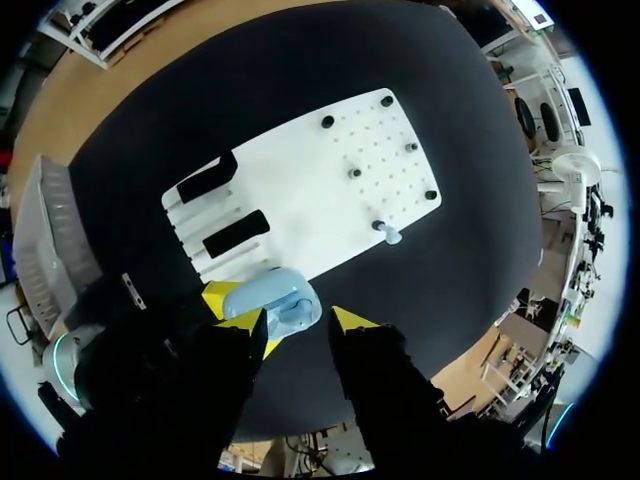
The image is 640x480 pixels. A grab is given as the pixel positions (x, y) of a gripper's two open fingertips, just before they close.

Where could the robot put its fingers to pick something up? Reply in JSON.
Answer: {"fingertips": [[204, 161], [220, 198]]}

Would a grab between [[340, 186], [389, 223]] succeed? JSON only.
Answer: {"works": false, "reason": "finger_hits_object"}

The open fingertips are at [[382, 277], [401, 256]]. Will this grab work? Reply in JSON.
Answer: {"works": false, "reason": "misses"}

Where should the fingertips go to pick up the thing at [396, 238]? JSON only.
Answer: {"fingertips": [[368, 241], [392, 219]]}

